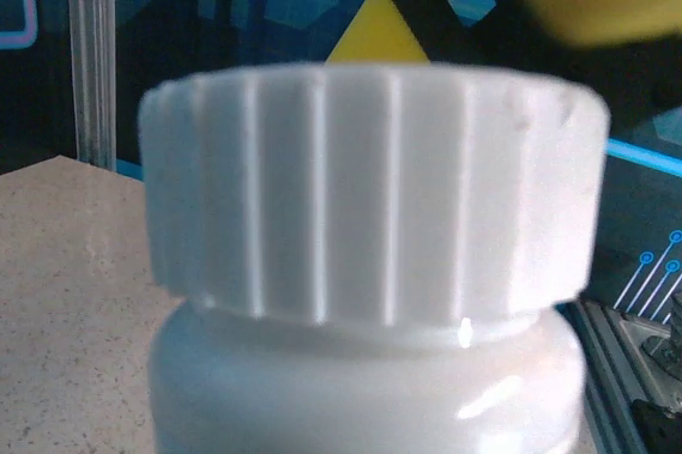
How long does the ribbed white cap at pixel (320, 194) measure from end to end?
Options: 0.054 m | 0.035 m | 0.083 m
0.054 m
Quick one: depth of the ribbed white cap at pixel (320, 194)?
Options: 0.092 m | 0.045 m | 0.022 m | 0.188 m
0.045 m
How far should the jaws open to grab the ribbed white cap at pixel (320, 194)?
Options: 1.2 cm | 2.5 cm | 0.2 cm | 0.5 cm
2.5 cm
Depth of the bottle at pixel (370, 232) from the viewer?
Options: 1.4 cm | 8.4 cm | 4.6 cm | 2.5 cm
4.6 cm
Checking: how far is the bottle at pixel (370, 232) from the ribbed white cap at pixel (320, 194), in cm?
0.6 cm
